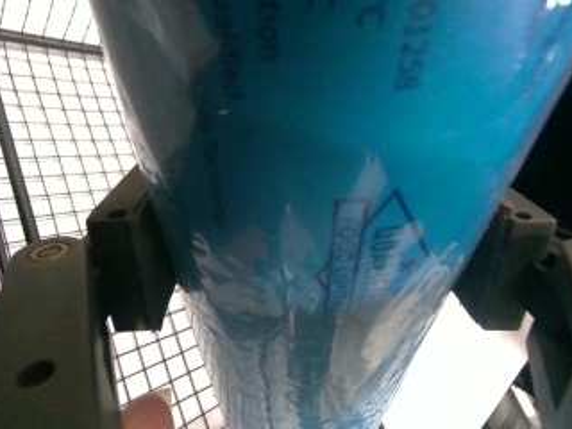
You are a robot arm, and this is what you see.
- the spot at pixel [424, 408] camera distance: 14 inches
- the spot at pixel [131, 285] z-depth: 3 inches
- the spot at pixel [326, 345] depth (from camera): 3 inches
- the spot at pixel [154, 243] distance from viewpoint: 3 inches
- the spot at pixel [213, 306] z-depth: 3 inches
